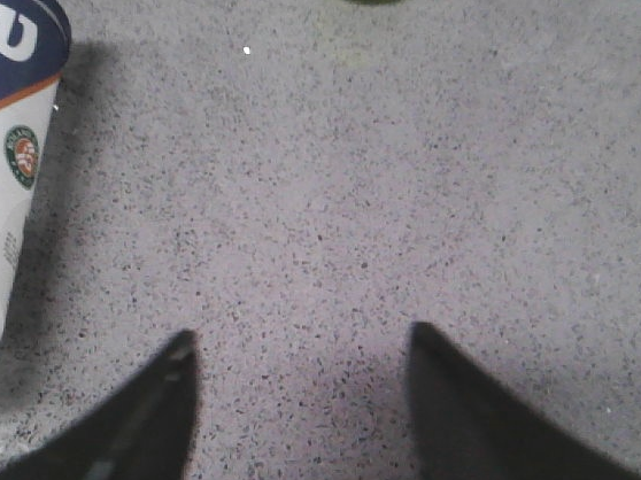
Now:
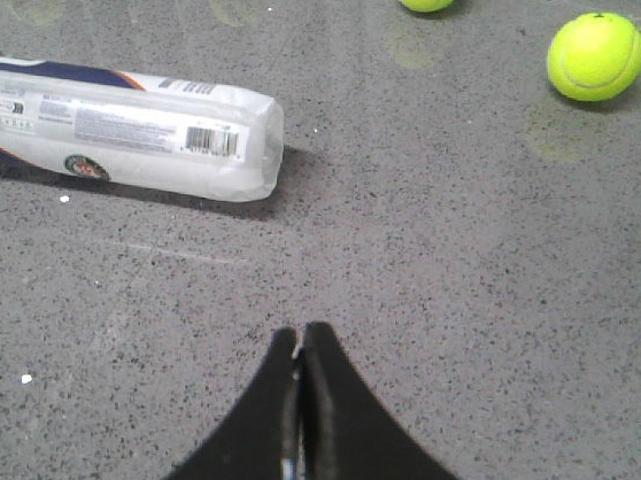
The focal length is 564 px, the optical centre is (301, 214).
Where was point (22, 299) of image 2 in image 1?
out of view
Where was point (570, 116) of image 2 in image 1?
[357, 16]
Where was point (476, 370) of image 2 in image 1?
[306, 379]
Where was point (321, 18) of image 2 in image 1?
out of view
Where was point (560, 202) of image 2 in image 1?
[362, 132]
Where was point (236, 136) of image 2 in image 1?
out of view
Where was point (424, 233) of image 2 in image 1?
[218, 216]
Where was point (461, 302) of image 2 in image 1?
[275, 295]
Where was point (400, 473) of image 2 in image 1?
on the gripper
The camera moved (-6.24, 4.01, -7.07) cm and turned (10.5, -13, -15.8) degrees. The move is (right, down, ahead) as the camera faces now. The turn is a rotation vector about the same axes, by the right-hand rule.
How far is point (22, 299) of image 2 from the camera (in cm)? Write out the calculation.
Same point in image 1: out of view, so can't triangulate
Estimated depth ≈ 33.4 cm
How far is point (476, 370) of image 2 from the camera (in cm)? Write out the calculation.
Same point in image 1: (306, 379)
Lens distortion: small
With the camera's turn undone = (306, 379) rotated by (-10.5, 13, 15.8) degrees = (375, 516)
Parallax in y = 516 - 370 = 146 px
Pixels from centre = 516 - 214 = 302 px
Depth = (focal length * move down - pixels from centre * move ahead) / parallax = (564 * 4.01 - 302 * (-7.07)) / 146 = (2261.64 - (-2135.14)) / 146 = 4396.78 / 146 = 30.1 cm
